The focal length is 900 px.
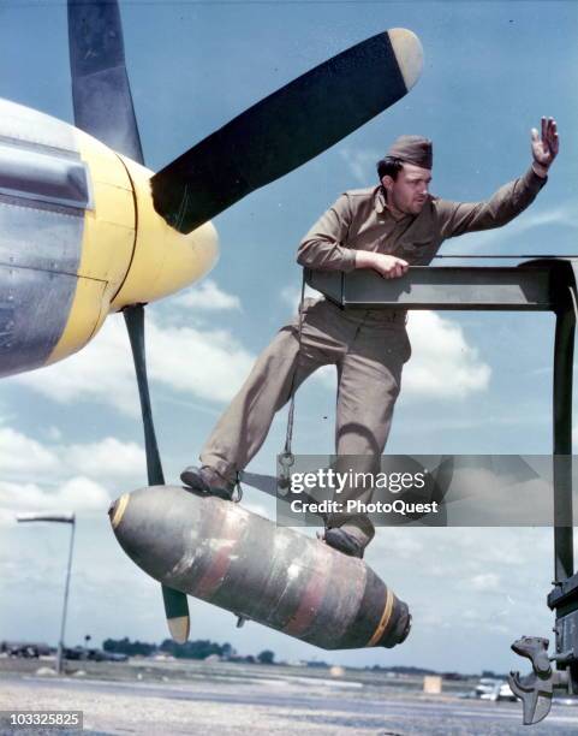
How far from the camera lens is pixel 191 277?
23.6 feet

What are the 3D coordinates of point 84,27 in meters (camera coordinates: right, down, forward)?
(-1.87, -3.12, 8.22)

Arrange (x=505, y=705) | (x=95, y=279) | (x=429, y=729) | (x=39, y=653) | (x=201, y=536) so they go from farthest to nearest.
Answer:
(x=39, y=653)
(x=505, y=705)
(x=429, y=729)
(x=95, y=279)
(x=201, y=536)

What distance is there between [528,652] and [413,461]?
4.33ft

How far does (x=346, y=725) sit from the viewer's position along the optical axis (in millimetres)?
10141

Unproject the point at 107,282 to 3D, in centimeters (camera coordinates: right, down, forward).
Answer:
(-126, -60, 624)

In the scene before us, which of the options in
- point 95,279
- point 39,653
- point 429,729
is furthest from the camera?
point 39,653

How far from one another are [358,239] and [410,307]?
2.33ft

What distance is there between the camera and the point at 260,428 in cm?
567

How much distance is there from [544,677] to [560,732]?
5.83m

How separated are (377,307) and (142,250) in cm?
196

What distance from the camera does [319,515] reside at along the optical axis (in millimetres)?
5543

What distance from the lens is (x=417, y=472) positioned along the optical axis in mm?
5703

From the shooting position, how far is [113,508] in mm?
5262

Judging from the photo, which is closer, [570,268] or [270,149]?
[570,268]

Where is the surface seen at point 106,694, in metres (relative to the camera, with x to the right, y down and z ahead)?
(-3.06, 5.47, 15.05)

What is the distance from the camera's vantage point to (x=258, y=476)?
5.60 m

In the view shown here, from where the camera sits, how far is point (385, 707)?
1523cm

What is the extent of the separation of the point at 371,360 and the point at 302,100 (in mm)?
1879

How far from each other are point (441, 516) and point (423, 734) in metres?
4.43

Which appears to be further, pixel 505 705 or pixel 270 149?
pixel 505 705

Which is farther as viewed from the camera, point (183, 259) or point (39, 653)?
point (39, 653)

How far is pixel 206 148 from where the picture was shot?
21.2 feet
